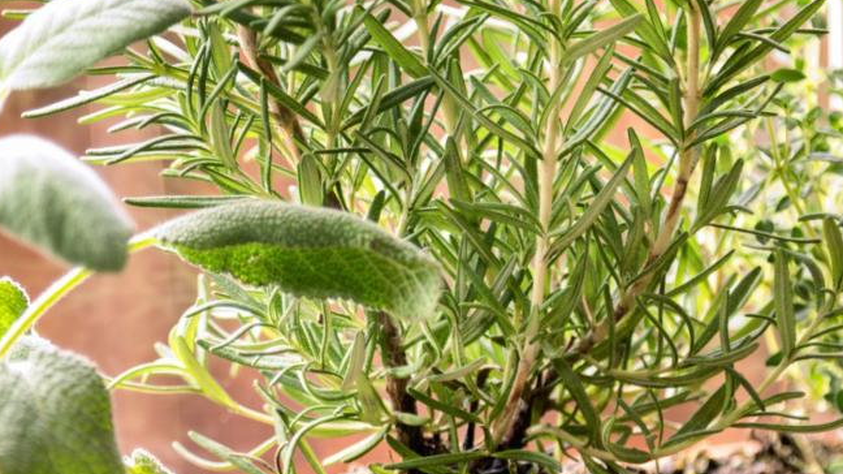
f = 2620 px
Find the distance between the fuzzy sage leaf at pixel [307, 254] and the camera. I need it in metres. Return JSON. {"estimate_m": 0.668}
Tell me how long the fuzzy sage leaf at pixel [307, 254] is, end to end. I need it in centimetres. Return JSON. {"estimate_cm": 7.4}
